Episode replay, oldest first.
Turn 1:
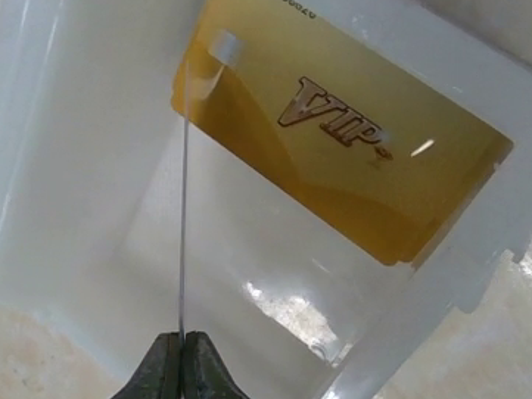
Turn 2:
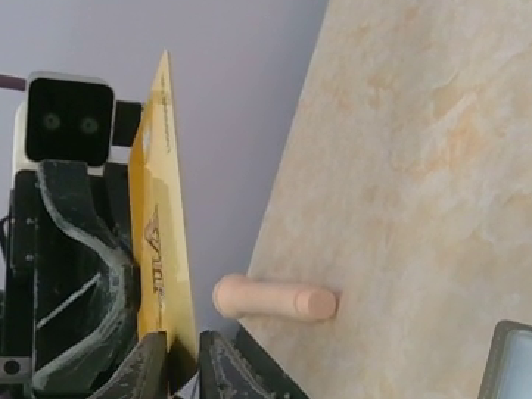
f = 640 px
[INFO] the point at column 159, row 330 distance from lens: 15.6 centimetres
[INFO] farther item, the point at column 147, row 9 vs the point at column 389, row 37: The point at column 147, row 9
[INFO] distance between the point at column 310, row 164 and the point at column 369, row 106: 11.3 centimetres
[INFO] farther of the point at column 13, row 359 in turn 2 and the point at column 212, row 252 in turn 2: The point at column 212, row 252 in turn 2
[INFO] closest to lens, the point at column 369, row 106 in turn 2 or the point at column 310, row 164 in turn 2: The point at column 369, row 106 in turn 2
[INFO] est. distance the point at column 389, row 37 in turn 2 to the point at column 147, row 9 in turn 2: 32.6 centimetres
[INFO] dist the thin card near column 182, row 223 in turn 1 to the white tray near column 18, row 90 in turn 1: 9.8 centimetres
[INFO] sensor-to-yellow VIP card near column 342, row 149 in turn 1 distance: 18.1 centimetres
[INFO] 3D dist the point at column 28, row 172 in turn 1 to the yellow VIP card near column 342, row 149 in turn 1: 8.9 centimetres
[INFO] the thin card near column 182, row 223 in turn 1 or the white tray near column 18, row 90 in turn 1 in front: The white tray
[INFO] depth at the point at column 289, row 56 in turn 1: 18.1 centimetres
